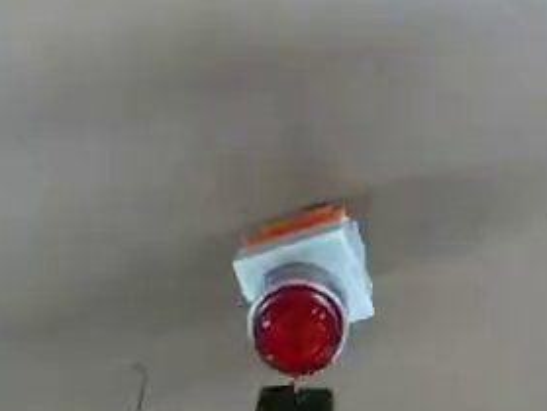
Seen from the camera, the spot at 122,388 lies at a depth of 30 cm.
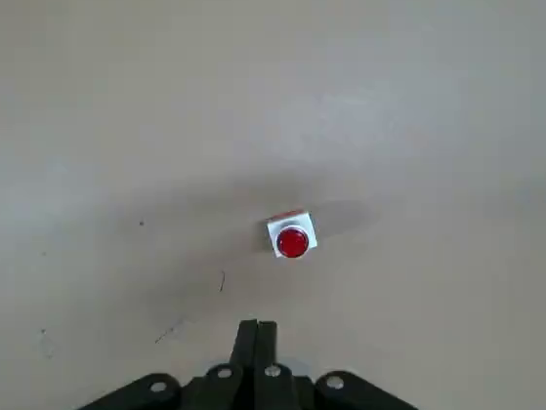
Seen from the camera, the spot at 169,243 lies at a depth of 37 cm.
